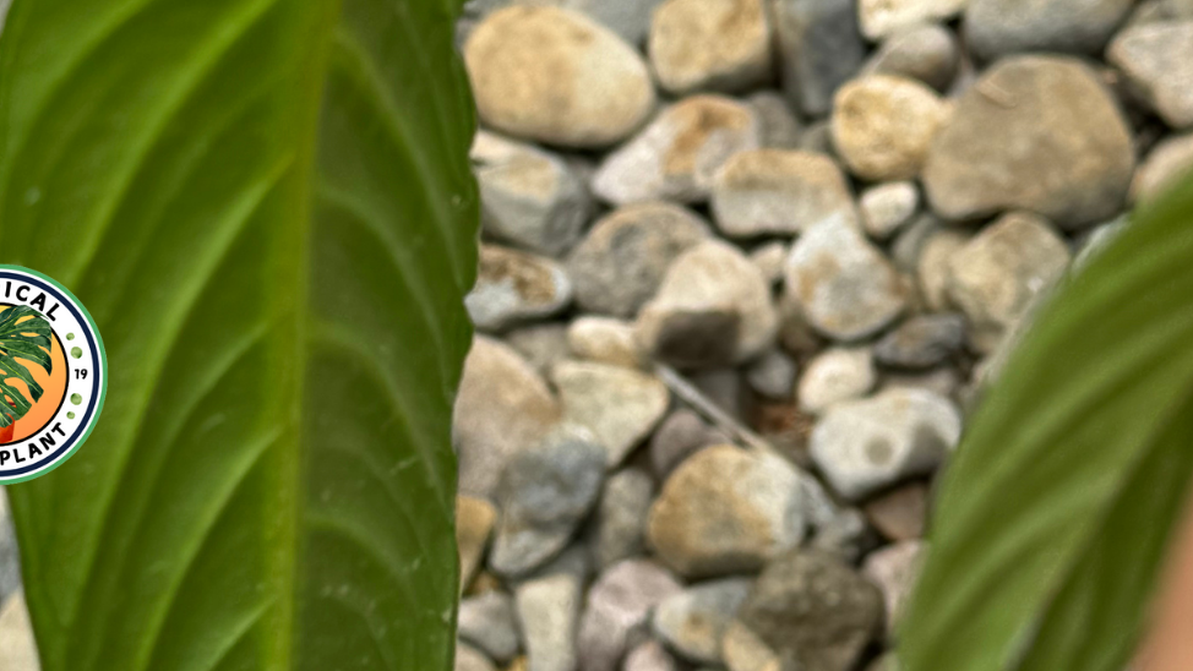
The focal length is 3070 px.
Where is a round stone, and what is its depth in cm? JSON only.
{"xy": [1031, 145], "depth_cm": 47.3}
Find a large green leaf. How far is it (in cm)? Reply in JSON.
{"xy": [262, 287], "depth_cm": 27.1}
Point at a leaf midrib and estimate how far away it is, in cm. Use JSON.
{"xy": [292, 412], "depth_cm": 27.4}
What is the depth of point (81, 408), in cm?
27.2
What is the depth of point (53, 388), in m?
0.276
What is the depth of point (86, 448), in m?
0.272
